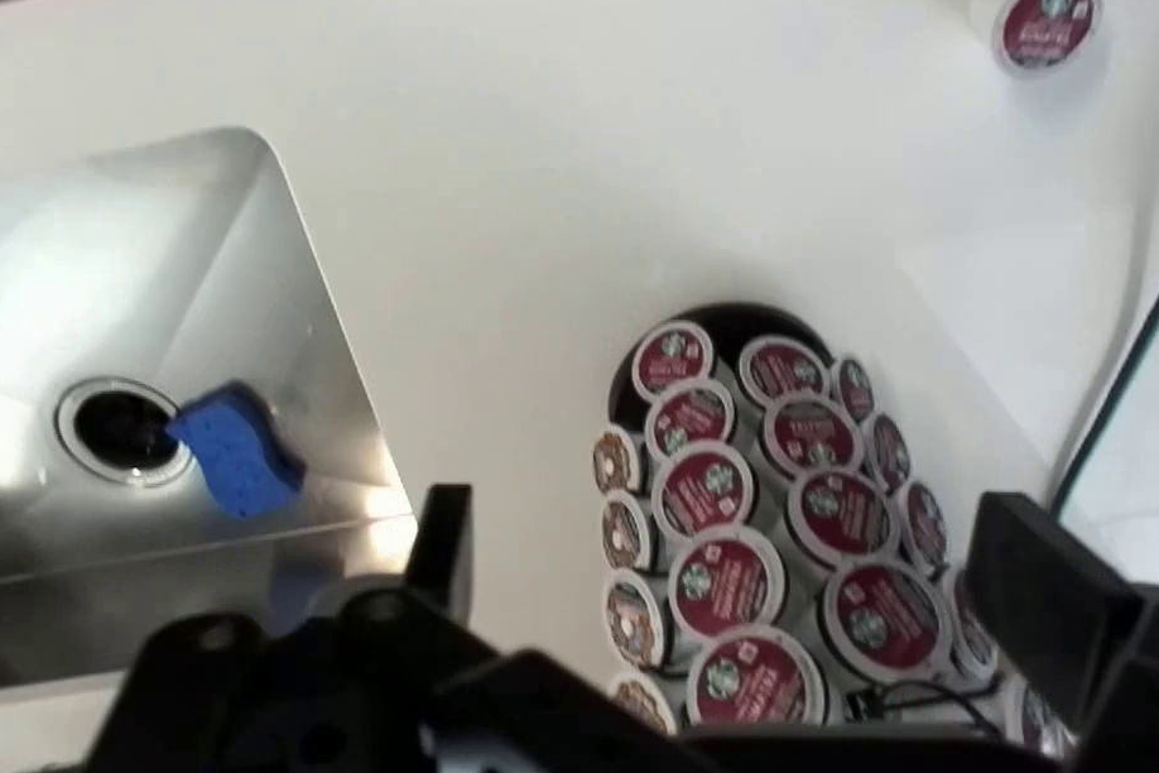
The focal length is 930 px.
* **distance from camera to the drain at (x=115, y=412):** 81.1 centimeters.
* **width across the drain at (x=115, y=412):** 11.0 centimeters.
